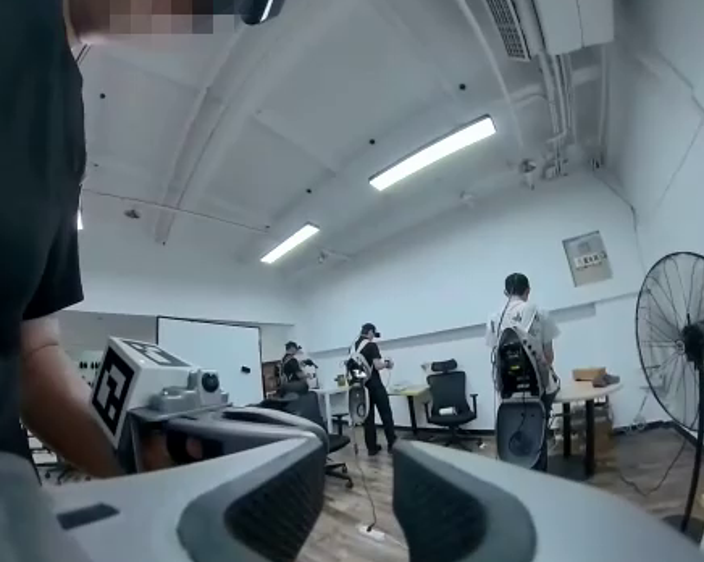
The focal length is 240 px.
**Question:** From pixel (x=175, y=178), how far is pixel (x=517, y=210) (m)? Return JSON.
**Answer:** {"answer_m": 4.295}

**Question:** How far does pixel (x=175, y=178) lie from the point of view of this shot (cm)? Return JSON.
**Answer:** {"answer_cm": 258.5}

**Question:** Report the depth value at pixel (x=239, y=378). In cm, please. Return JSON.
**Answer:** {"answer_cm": 236.6}

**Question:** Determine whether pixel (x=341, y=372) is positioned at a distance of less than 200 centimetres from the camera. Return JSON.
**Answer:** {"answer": false}

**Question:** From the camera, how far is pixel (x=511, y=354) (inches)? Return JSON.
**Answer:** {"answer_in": 54.4}

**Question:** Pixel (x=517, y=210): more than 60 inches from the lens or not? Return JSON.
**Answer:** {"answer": true}

